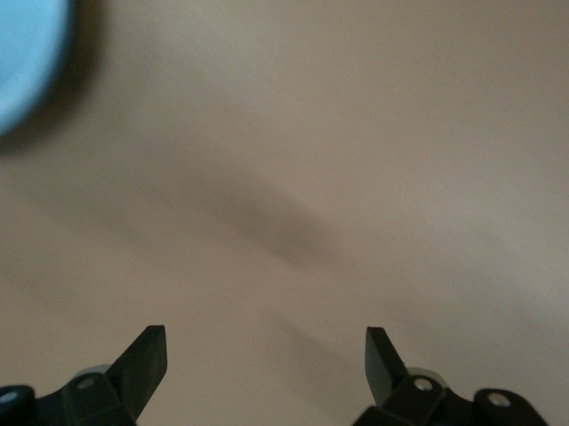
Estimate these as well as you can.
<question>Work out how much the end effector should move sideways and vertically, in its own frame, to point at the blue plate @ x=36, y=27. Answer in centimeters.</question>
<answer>14.7 cm left; 17.7 cm up</answer>
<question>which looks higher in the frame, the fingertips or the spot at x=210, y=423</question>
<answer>the fingertips</answer>
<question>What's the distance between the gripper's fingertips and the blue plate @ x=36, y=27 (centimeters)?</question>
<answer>24.0 cm</answer>
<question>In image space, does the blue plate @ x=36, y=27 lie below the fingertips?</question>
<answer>no</answer>
